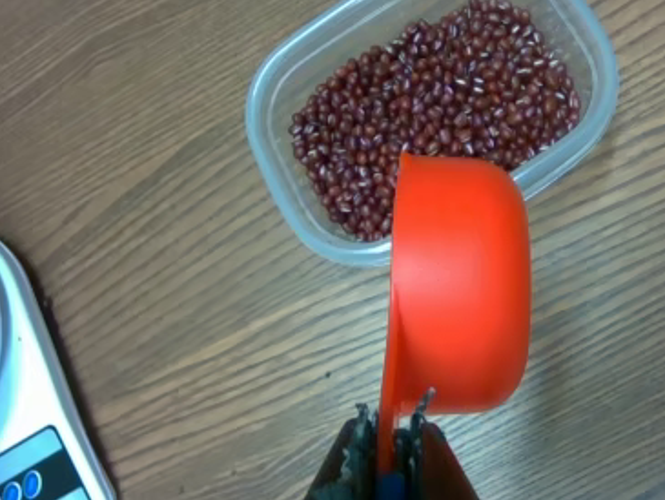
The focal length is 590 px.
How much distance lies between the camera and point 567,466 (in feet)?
0.932

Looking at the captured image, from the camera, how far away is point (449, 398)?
0.108m

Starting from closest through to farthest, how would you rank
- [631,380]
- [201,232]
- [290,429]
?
[631,380] → [290,429] → [201,232]

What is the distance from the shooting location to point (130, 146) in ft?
1.269

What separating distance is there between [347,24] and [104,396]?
256 mm

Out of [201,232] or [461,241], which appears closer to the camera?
[461,241]

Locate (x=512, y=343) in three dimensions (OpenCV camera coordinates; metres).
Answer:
(0.033, 0.017, 0.106)

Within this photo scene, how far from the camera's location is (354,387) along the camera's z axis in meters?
0.323

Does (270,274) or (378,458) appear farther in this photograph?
(270,274)

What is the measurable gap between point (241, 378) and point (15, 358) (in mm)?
132

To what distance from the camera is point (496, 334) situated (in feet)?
0.343

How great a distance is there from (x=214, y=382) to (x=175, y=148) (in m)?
0.143

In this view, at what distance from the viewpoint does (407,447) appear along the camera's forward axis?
0.280ft

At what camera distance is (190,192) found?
36.9 centimetres

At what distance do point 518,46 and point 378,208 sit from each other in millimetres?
105

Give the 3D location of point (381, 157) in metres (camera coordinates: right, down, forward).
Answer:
(0.024, -0.045, 0.285)

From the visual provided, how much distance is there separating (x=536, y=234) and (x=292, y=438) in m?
0.172

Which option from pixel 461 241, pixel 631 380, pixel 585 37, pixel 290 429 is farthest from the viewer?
pixel 290 429

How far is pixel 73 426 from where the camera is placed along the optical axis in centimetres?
35.5

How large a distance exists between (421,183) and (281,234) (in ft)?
0.779

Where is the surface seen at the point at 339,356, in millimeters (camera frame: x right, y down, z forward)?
(5, 58, 328)

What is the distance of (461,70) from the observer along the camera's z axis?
0.917 ft
